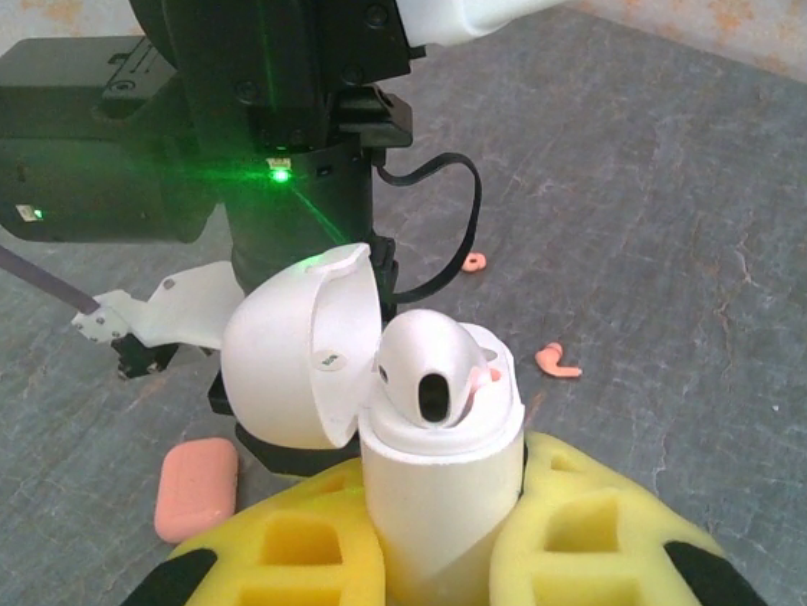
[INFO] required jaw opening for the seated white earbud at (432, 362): 1.3 centimetres
